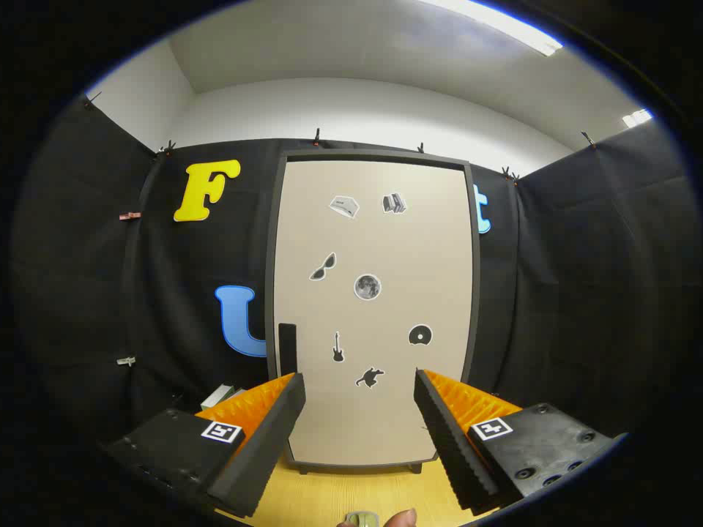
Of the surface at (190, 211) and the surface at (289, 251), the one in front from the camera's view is the surface at (289, 251).
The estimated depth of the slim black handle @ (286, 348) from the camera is 15.0 inches.
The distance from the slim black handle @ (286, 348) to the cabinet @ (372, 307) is 6.7 inches.
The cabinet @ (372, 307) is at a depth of 15.6 inches.
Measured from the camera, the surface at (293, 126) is 42.4 inches away.
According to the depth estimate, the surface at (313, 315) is 15.5 inches from the camera.
